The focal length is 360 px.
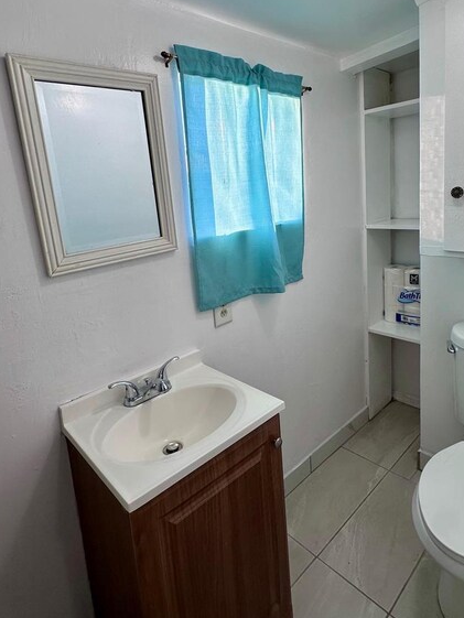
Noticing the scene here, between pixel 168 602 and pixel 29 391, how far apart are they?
2.13ft

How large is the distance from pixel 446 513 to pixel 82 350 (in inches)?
49.9

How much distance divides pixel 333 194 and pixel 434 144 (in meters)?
0.57

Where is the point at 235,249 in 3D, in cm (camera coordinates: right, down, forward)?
(2, -26, 148)

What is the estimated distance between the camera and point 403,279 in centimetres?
212

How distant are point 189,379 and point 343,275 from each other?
109 cm

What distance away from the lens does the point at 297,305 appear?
5.94 ft

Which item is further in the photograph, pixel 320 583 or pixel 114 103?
pixel 320 583

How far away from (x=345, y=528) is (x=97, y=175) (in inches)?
70.8

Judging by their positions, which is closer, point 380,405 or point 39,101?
point 39,101

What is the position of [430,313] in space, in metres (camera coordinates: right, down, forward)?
(0.97, 0.01, 1.71)

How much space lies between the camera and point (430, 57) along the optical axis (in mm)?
1274

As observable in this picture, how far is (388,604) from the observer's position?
1.48 m

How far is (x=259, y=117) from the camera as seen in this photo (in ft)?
4.53

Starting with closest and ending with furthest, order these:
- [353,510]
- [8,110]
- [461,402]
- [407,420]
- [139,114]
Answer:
[8,110] < [139,114] < [461,402] < [353,510] < [407,420]

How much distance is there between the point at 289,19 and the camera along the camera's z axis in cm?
127

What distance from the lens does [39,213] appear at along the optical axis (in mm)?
1032

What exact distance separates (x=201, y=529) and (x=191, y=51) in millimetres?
1475

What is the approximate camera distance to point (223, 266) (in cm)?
146

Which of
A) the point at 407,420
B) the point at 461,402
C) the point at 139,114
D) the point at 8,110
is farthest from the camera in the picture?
the point at 407,420

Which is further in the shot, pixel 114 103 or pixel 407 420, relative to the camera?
pixel 407 420

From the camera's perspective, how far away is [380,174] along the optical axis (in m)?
2.02

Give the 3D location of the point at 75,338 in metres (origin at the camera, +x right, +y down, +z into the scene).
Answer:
(-0.47, 0.07, 1.19)
